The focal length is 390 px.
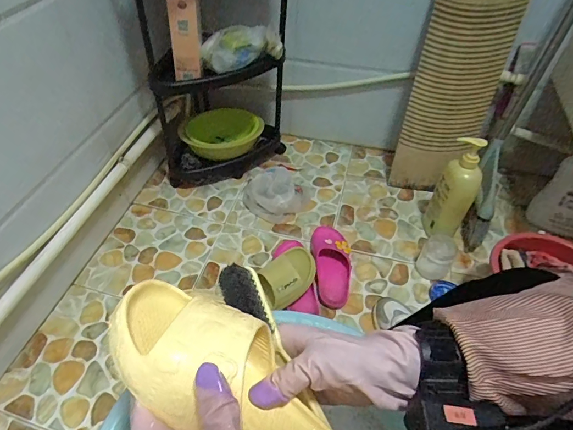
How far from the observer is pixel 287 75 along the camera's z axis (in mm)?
1134

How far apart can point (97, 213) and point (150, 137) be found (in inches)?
10.00

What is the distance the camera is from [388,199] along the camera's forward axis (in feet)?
3.74

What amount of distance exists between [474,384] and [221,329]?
0.677 feet

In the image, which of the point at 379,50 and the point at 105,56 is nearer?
the point at 105,56

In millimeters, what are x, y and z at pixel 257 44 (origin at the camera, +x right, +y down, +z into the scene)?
(-70, -397, 903)

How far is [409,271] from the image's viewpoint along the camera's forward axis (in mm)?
981

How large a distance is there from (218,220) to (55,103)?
497 millimetres

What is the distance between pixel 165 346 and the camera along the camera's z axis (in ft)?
0.94

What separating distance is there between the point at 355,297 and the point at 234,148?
521 mm

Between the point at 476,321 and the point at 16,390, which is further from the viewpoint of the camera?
the point at 16,390

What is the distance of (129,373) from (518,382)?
301 mm

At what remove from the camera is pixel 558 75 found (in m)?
0.94

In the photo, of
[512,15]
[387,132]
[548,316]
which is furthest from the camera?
[387,132]

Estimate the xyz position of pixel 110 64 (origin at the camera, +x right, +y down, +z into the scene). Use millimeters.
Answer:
(-400, -342, 848)

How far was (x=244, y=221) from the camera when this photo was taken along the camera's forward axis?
42.83 inches

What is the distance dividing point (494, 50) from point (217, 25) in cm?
67.3

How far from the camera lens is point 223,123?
3.740 ft

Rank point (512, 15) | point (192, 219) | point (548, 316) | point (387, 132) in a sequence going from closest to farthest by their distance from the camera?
point (548, 316)
point (512, 15)
point (192, 219)
point (387, 132)

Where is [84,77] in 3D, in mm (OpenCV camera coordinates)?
(-446, -302, 820)

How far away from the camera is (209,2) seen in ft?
2.87

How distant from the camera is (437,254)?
3.020 feet

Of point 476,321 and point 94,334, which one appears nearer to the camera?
point 476,321
